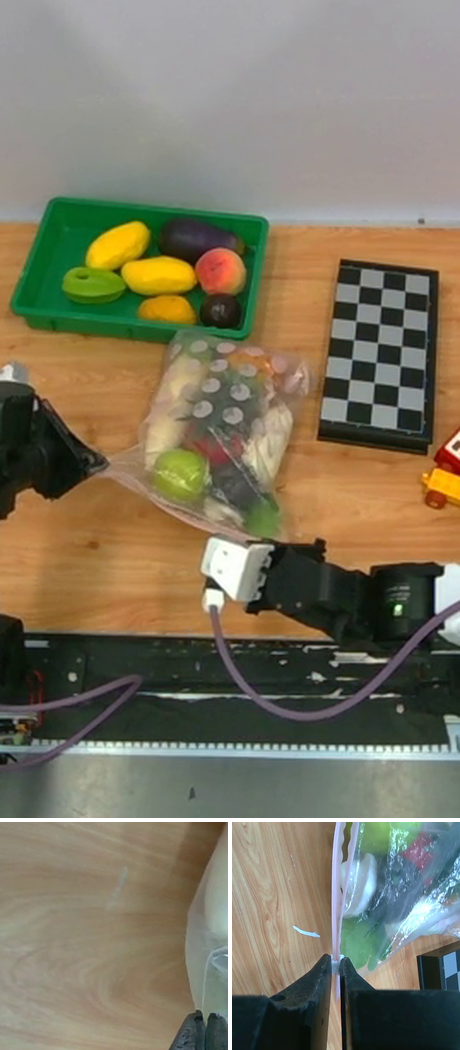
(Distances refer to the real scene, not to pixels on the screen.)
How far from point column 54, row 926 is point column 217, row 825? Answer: about 99 millimeters
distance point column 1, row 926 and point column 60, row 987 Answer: about 41 millimeters
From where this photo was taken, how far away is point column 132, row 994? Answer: about 263 millimeters
